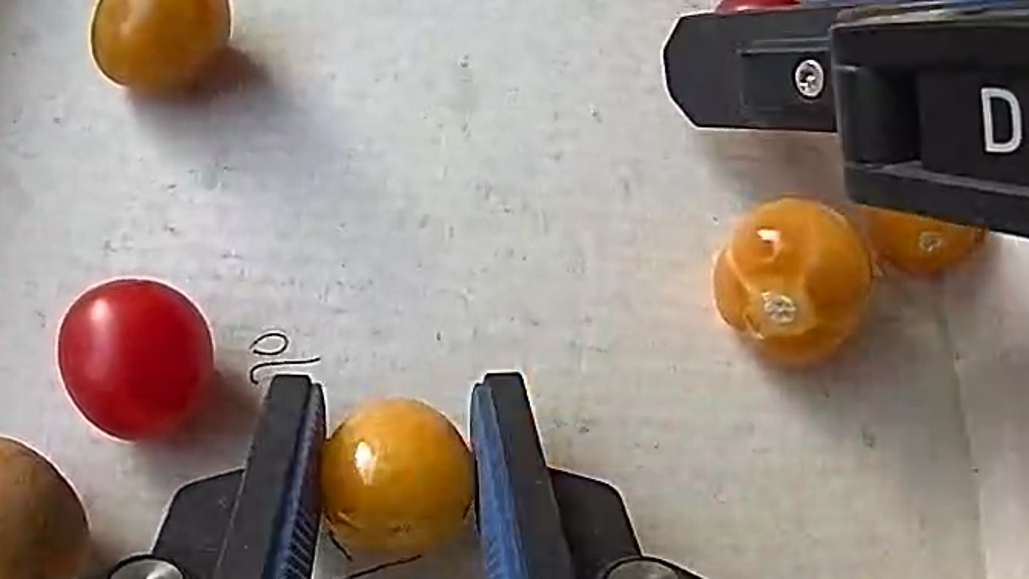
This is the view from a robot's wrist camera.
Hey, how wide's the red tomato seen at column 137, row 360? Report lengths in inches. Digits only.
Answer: 0.8
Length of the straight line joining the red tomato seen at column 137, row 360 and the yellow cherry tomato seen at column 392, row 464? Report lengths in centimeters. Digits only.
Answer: 3.4
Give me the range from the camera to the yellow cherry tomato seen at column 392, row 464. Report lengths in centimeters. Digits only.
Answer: 10.9
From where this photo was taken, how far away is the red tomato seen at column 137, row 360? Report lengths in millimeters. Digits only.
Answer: 114
